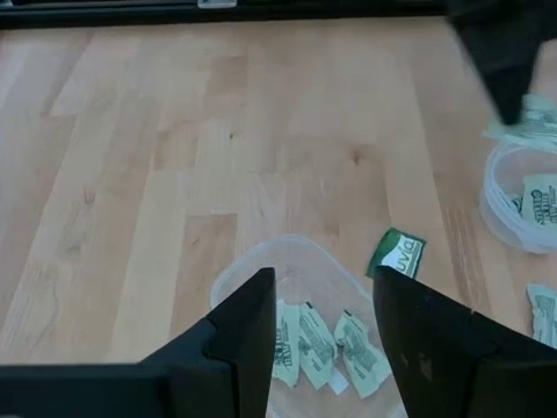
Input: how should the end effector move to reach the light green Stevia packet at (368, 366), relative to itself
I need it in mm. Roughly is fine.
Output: 50 mm right, 149 mm down and 129 mm forward.
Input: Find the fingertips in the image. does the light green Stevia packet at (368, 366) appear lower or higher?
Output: Lower.
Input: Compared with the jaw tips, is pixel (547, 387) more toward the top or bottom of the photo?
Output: Bottom.
